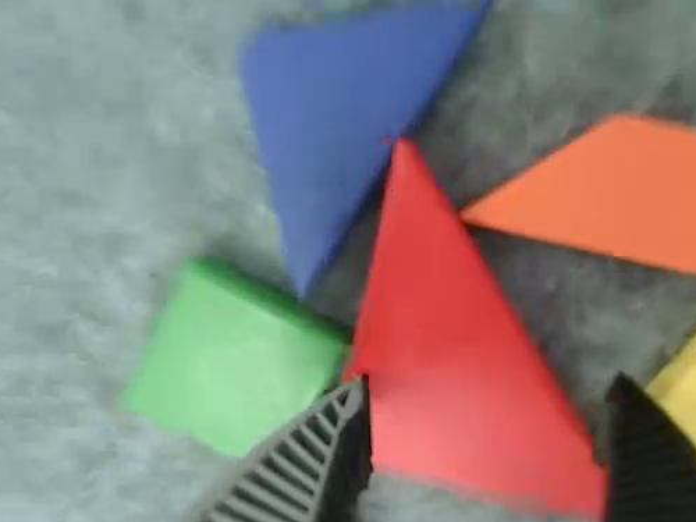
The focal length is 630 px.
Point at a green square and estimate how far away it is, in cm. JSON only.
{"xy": [228, 357], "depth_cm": 12.0}
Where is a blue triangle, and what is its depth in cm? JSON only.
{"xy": [340, 102], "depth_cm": 10.7}
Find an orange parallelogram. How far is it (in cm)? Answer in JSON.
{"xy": [666, 191], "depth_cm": 10.8}
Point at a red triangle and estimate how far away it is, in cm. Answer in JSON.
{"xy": [457, 372], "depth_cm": 11.8}
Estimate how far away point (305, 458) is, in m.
0.10
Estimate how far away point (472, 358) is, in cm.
11.7
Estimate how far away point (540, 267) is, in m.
0.12
